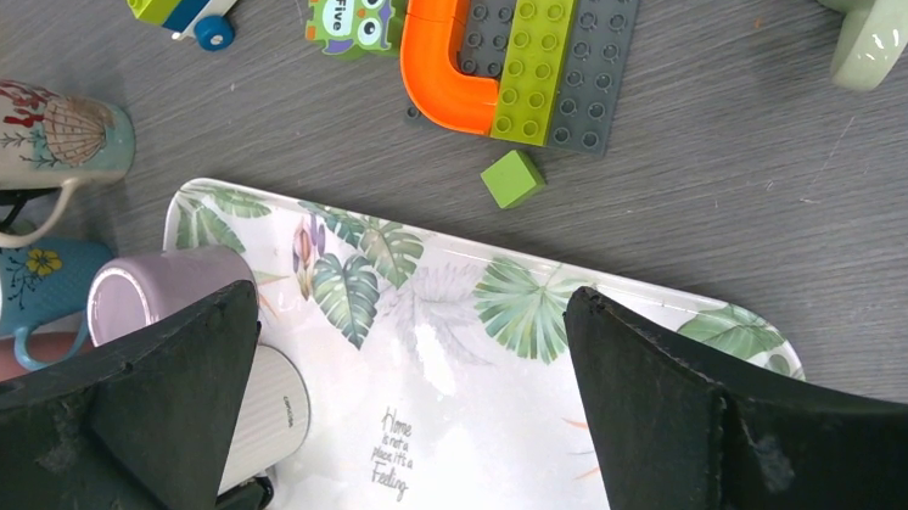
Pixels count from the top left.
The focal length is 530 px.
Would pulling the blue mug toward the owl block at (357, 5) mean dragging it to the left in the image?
no

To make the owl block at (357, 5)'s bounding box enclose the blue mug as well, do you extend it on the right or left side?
left

